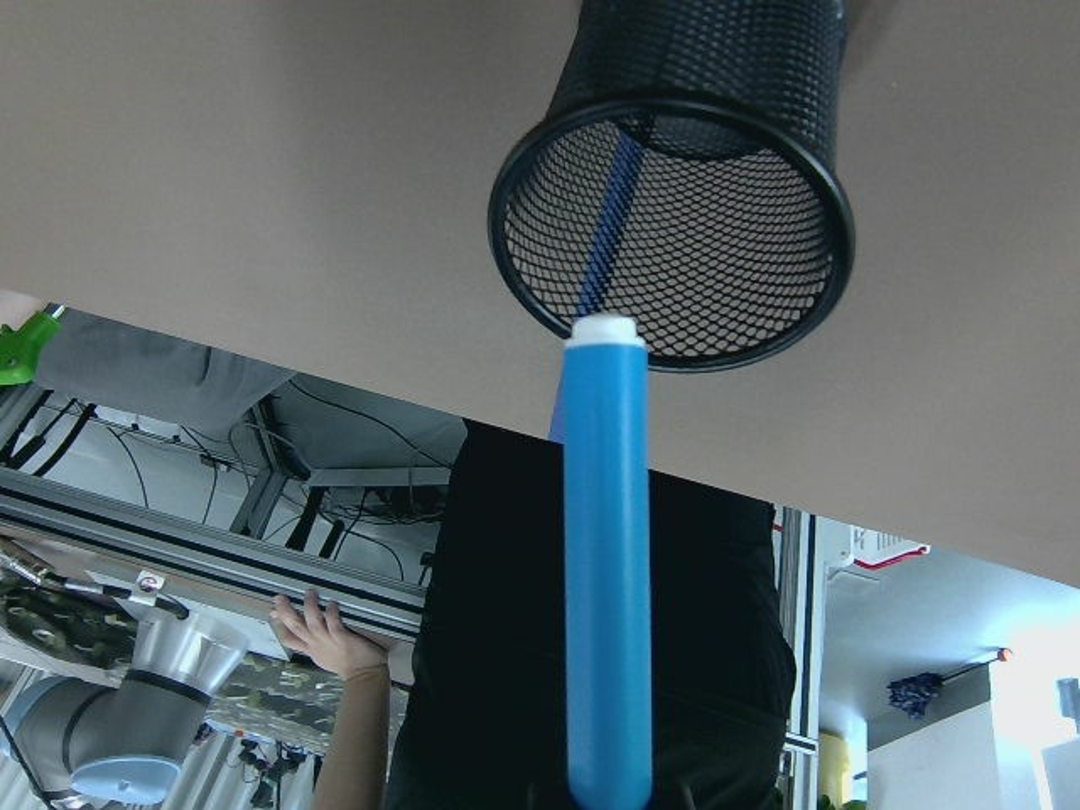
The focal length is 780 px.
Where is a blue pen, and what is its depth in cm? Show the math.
Location: (608, 572)
Endpoints: (566, 562), (649, 561)
Size in the image = √((649 - 566)² + (562 - 561)²) = 83 px
True size ≈ 1.3 cm
Distance from the camera = focal length × true size / size in the image = 780 × 1.3 / 83 = 12.2 cm
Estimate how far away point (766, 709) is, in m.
0.769
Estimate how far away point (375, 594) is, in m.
1.027
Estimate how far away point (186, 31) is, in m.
0.297
